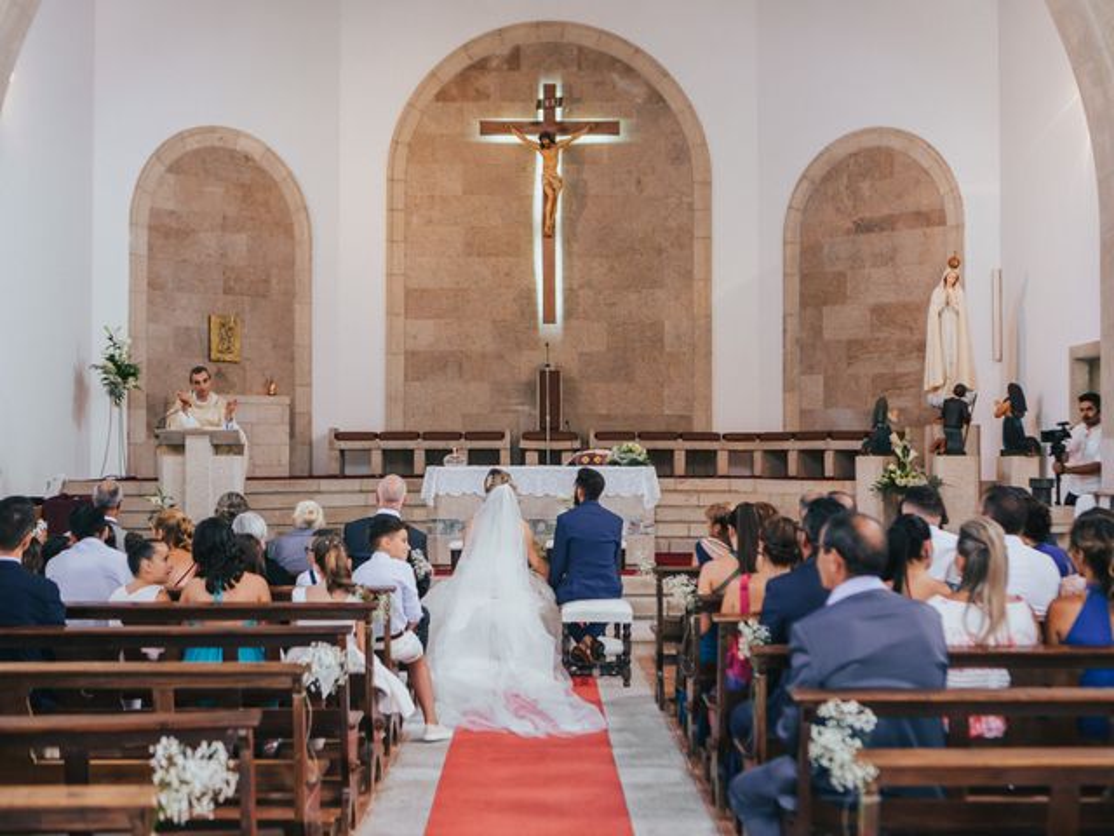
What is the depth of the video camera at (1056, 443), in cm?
1049.2
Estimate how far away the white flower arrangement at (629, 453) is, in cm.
1086.7
